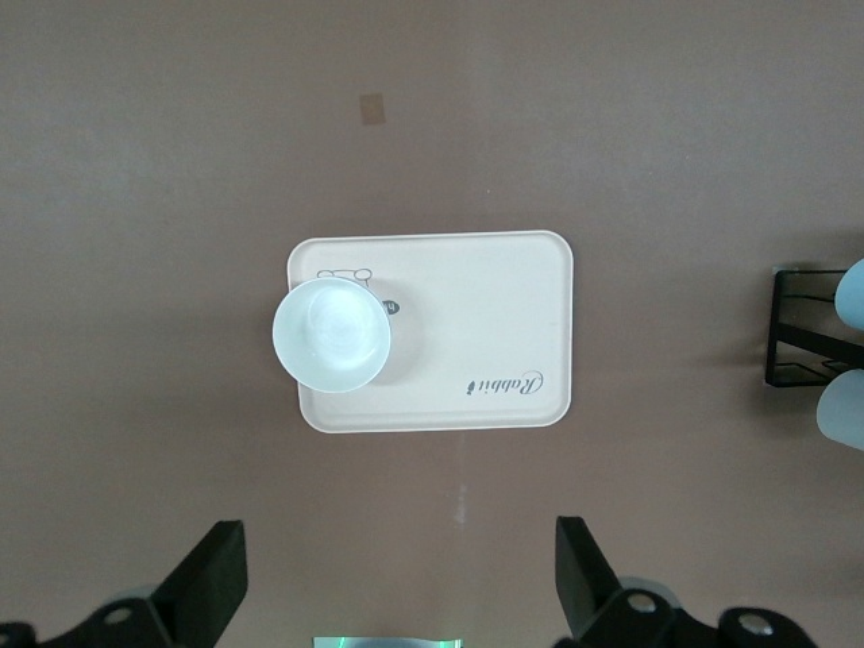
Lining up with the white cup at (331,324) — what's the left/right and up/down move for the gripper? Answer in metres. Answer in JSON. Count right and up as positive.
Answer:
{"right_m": -0.104, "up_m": 0.033}
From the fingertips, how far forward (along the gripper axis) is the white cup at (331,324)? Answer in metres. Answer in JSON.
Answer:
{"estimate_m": 0.406}
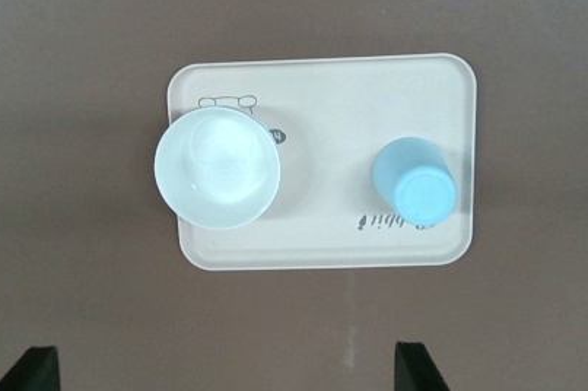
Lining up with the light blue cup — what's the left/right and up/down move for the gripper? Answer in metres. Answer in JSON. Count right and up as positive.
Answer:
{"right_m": 0.135, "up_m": 0.001}
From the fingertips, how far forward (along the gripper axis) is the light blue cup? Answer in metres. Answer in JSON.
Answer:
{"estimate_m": 0.323}
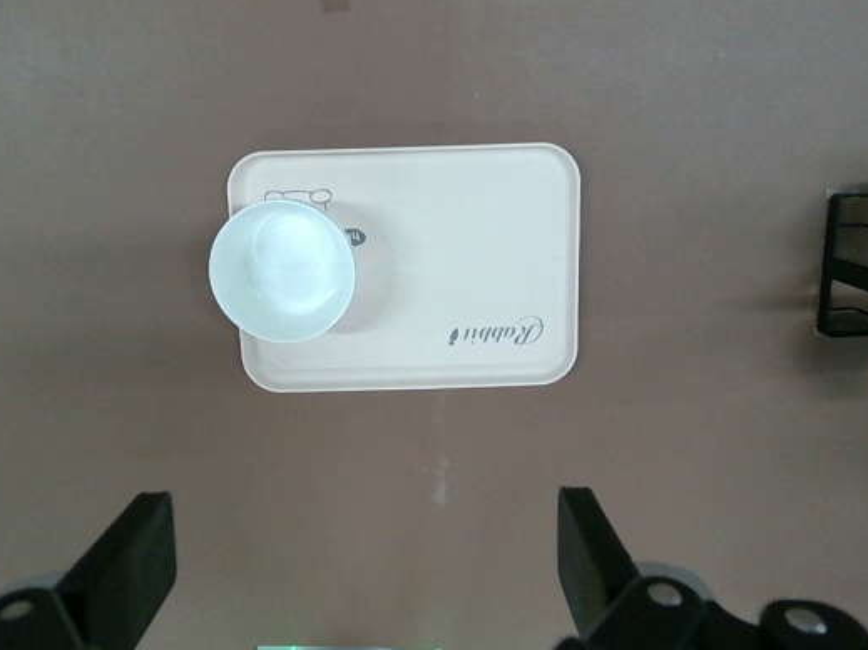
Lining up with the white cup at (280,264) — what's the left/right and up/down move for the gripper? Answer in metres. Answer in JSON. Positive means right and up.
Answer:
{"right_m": -0.104, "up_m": 0.019}
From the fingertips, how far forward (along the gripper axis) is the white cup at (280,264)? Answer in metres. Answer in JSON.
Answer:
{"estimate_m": 0.407}
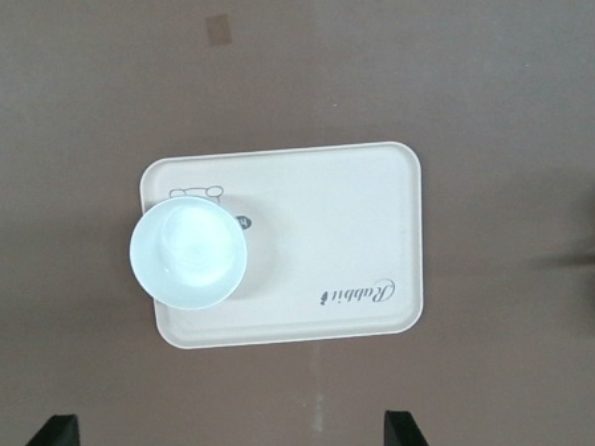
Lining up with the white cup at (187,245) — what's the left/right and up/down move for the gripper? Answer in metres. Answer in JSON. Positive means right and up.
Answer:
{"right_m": -0.077, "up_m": 0.008}
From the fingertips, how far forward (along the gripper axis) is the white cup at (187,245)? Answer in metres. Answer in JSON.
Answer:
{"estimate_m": 0.403}
